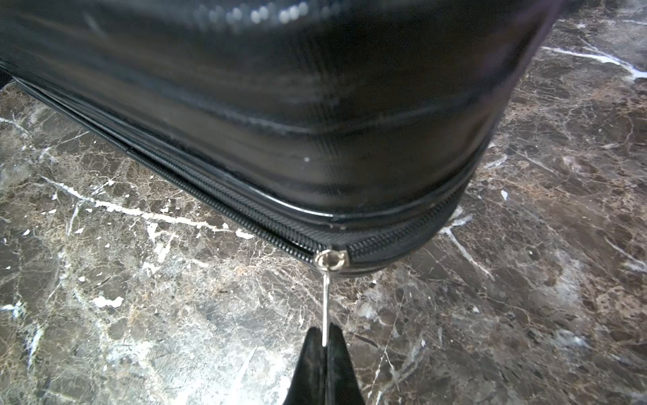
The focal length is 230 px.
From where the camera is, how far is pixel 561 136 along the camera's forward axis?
0.690 feet

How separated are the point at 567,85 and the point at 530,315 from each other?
228mm

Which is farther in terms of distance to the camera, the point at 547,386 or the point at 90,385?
the point at 90,385

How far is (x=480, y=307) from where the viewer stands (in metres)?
0.165

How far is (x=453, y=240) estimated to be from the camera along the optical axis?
0.186m

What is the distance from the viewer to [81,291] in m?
0.211

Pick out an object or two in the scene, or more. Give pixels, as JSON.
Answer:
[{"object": "zipper track", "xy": [223, 207]}, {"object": "silver slider", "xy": [331, 260]}]

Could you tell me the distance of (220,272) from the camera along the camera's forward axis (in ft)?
0.658

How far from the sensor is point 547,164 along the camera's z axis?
20.2 cm

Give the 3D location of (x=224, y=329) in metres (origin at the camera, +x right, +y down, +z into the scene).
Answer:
(-0.076, 0.091, 0.181)

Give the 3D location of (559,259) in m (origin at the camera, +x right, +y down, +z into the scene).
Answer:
(0.180, 0.036, 0.171)

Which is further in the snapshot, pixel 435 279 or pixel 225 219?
pixel 225 219

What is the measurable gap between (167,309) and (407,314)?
0.197 meters

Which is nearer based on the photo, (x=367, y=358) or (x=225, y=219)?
(x=367, y=358)

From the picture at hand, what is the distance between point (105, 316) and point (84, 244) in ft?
0.273

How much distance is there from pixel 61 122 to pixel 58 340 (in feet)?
0.946

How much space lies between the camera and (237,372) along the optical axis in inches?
6.61

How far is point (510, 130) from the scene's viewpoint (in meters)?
0.220
